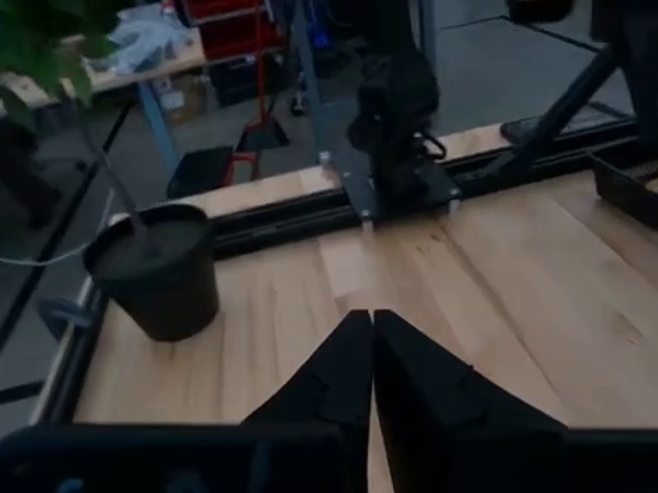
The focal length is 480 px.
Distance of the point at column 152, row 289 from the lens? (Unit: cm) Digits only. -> 42.2
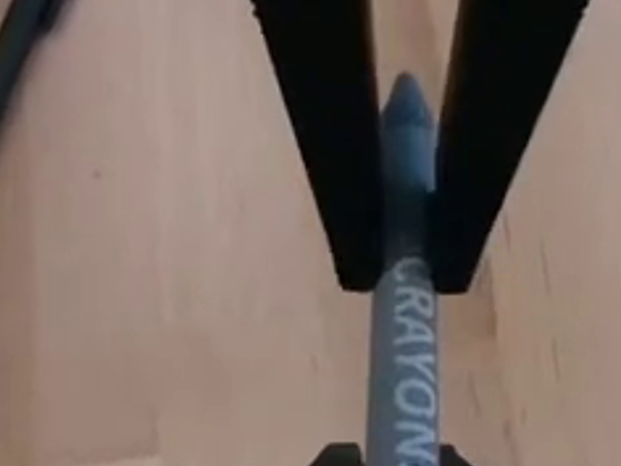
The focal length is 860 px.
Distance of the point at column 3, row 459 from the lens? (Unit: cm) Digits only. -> 21.7
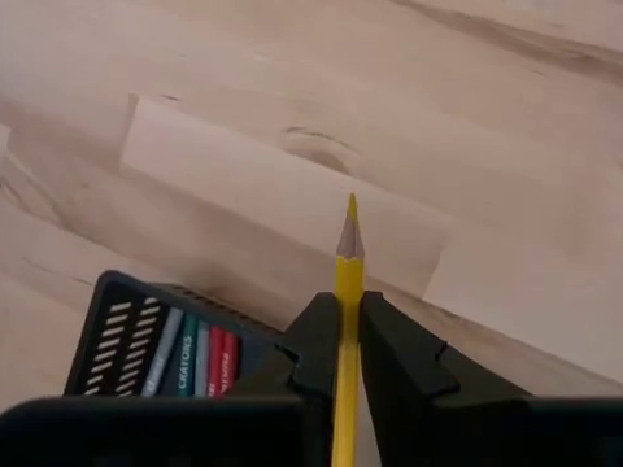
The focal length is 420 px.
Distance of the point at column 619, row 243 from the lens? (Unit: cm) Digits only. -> 19.7
